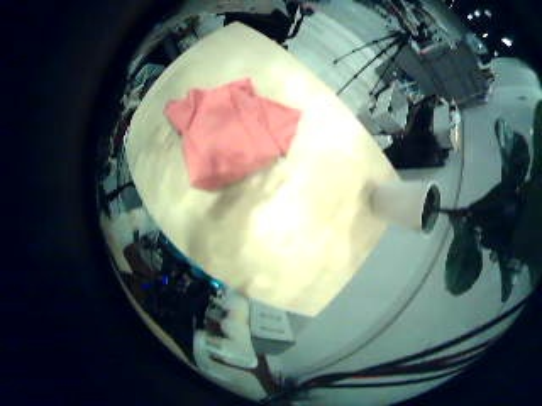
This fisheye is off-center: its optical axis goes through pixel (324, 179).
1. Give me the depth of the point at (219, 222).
Somewhere near 0.280 m.
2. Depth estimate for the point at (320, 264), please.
0.401 m from the camera.
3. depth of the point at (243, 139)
Looks like 0.249 m.
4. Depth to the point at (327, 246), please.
The camera is 0.411 m from the point at (327, 246).
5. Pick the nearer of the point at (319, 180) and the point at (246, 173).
Closer: the point at (246, 173)
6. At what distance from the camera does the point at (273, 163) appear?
About 0.339 m.
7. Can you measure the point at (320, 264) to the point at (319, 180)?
Somewhere around 0.304 m.
